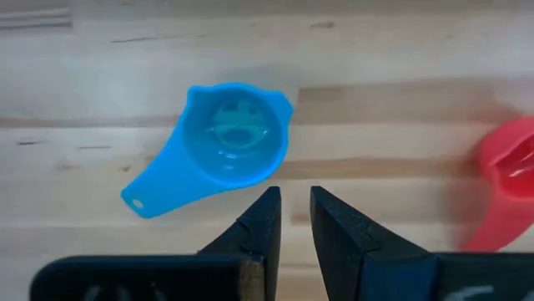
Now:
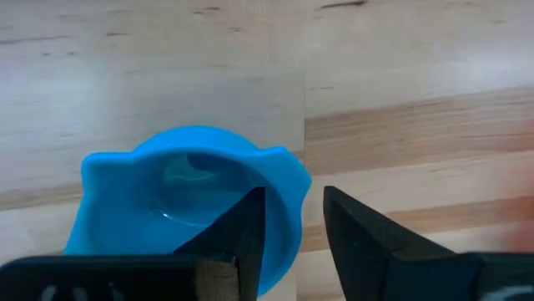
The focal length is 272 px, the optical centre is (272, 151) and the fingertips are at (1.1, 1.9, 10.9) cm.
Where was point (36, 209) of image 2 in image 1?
[145, 128]
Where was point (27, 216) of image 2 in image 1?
[141, 133]
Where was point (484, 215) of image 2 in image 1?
[423, 168]
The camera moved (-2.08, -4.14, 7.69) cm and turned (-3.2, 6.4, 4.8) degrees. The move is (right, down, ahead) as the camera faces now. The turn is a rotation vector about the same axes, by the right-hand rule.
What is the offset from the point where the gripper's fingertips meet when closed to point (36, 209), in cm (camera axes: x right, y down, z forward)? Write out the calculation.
Match in image 1: (145, 128)
Lens distortion: small
With the camera's turn undone = (145, 128) rotated by (3.2, -6.4, -4.8) degrees = (103, 123)
Parallax in y = 123 − 209 = -86 px
Pixels from centre = 123 − 151 = -28 px
Depth = (focal length × move down − pixels from centre × move ahead) / parallax = (272 × (-4.14) − (-28) × 7.69) / (-86) = (-1126.08 − (-215.32)) / (-86) = -910.76 / (-86) = 10.6 cm
Right of the camera = (x − centre x) × depth / focal length = (36 − 272) × 10.6 / 272 = -9.2 cm
Down from the camera = (y − centre y) × depth / focal length = (209 − 151) × 10.6 / 272 = 2.3 cm
Offset = (right, down, depth) − fingertips = (-9.2, 2.3, 10.6) − (1.1, 1.9, 10.9) = (-10.3, 0.4, -0.3) cm
Between the fingers? no
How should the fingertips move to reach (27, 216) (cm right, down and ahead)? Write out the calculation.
Match in image 1: (141, 133)
Lens distortion: small
With the camera's turn undone = (141, 133) rotated by (3.2, -6.4, -4.8) degrees = (99, 129)
Parallax in y = 129 − 216 = -87 px
Pixels from centre = 129 − 151 = -22 px
Depth = (focal length × move down − pixels from centre × move ahead) / parallax = (272 × (-4.14) − (-22) × 7.69) / (-87) = (-1126.08 − (-169.18)) / (-87) = -956.9 / (-87) = 11.0 cm
Right of the camera = (x − centre x) × depth / focal length = (27 − 272) × 11.0 / 272 = -9.9 cm
Down from the camera = (y − centre y) × depth / focal length = (216 − 151) × 11.0 / 272 = 2.6 cm
Offset = (right, down, depth) − fingertips = (-9.9, 2.6, 11.0) − (1.1, 1.9, 10.9) = (-11.0, 0.7, 0.1) cm
Between the fingers? no
